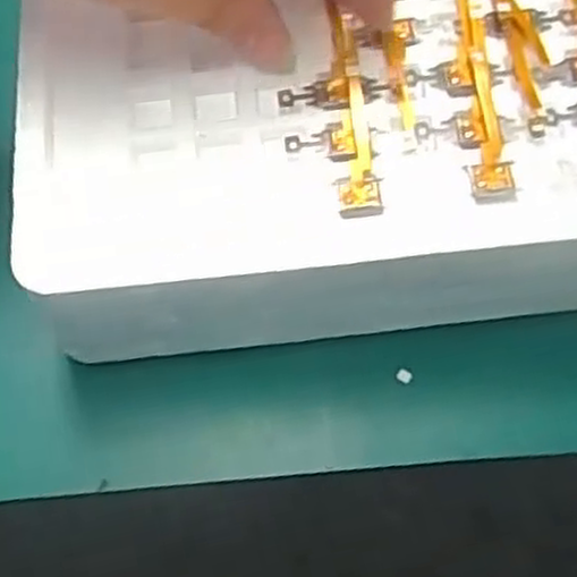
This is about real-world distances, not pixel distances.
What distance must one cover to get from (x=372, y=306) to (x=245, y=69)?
0.075 m

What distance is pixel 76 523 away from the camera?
0.224 meters

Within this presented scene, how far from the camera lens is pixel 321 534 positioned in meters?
0.222

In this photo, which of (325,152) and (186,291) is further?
(325,152)

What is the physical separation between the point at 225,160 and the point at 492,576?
0.421 ft

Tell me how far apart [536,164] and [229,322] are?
9.1cm

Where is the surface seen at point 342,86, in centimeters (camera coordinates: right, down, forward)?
(1.5, -5.5, 23.5)

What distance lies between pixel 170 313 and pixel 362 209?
56 mm

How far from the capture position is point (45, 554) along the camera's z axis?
0.221 metres

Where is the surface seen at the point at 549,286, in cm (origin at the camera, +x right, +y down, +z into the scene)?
(6.9, -0.1, 22.9)

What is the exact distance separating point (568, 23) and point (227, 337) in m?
0.131

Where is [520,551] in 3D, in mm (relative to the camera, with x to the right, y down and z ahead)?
(59, 66, 218)

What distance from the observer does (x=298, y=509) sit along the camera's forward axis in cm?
22.5

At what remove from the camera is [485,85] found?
0.235 metres

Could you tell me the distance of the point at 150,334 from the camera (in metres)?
0.232

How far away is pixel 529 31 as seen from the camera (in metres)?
0.241

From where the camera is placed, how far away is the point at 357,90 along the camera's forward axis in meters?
0.235

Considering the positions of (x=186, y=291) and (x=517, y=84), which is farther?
(x=517, y=84)

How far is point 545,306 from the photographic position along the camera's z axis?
24.6 centimetres

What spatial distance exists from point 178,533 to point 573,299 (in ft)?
0.414
